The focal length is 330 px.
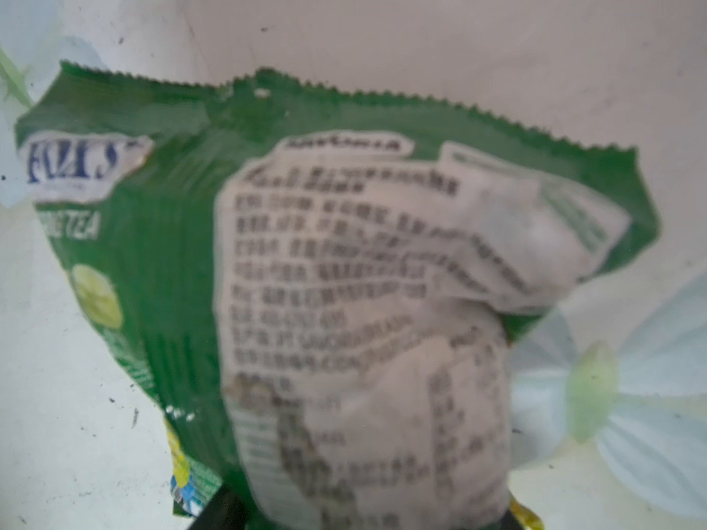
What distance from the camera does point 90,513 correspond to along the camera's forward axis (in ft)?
0.580

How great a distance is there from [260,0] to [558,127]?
0.095 metres

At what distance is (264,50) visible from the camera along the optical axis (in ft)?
0.355

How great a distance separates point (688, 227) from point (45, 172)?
152 mm

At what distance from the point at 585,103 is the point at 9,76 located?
0.207 meters

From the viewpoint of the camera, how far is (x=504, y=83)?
0.093m

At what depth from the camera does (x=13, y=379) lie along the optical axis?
0.564 ft

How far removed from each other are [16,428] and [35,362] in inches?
1.95

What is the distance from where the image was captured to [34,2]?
0.417 ft

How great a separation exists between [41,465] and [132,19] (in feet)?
0.716

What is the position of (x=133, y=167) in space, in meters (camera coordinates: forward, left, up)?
(0.065, 0.042, 0.018)

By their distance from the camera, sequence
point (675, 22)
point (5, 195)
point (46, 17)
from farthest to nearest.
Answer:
point (5, 195) → point (46, 17) → point (675, 22)

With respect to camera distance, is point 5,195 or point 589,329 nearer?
point 589,329

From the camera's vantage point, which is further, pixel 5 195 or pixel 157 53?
pixel 5 195

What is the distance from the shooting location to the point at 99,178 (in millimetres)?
65

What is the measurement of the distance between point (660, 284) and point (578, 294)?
0.065 feet

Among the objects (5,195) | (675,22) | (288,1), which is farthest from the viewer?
(5,195)

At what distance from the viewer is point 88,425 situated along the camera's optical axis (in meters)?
0.163

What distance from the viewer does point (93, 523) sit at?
17.8cm

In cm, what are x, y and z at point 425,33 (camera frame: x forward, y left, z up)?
(9.5, -2.0, 6.1)

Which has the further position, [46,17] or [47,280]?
[47,280]

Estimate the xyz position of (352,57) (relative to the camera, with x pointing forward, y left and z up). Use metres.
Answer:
(0.102, 0.000, 0.058)

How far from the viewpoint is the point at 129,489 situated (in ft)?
0.540
